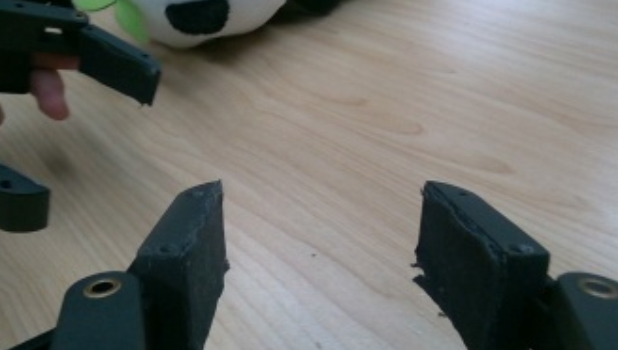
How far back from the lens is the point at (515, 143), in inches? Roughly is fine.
9 in.
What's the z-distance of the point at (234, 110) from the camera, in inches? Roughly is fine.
10 in.
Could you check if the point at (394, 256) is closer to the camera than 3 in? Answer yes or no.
No.
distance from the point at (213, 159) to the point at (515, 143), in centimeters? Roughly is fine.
16 cm.
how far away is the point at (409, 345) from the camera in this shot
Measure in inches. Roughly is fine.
6 in.
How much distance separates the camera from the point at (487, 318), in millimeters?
76 mm.
